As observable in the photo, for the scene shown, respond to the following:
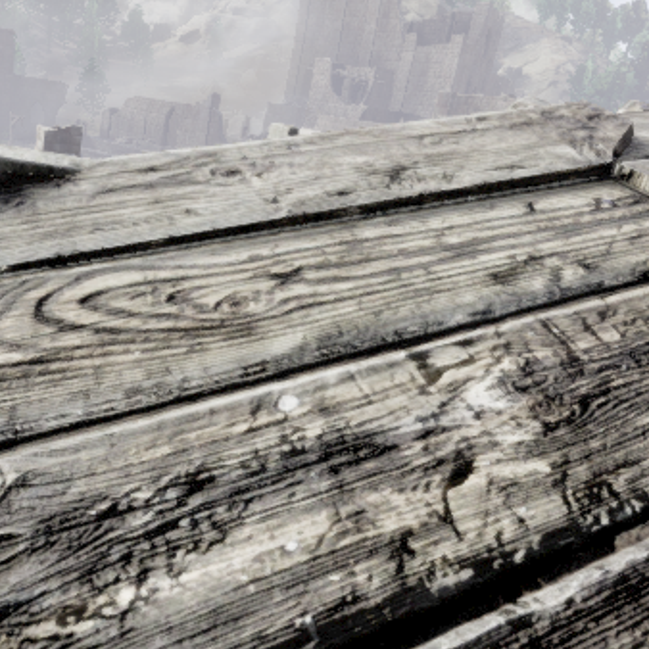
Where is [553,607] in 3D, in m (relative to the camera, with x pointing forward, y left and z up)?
(1.07, -0.36, -0.45)

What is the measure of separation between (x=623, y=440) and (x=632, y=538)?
0.84 ft

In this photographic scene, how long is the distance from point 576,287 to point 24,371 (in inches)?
59.9

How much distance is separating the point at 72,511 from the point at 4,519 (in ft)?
0.36

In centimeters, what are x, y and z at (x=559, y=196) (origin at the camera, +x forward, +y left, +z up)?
(241, -85, 48)

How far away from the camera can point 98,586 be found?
94 cm

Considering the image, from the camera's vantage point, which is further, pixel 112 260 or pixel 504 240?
pixel 504 240

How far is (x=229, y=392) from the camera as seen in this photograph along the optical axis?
132 cm

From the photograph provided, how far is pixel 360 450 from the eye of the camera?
1257mm

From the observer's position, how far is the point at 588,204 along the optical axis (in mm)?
2388

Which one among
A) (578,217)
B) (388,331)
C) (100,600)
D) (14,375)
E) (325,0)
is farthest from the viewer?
(325,0)

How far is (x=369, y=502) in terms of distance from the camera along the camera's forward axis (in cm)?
116

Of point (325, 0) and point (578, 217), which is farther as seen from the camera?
point (325, 0)

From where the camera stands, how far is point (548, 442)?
136 cm

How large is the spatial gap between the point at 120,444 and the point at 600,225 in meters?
1.81

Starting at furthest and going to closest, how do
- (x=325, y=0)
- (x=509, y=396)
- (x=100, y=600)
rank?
(x=325, y=0), (x=509, y=396), (x=100, y=600)

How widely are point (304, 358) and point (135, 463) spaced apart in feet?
1.57

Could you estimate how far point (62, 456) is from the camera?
1112mm

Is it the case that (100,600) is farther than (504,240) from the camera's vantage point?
No

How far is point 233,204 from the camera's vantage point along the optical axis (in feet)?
6.33

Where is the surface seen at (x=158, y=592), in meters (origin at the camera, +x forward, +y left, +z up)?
(0.95, 0.26, -0.42)

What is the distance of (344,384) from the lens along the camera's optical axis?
140cm

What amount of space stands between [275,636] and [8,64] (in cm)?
7509
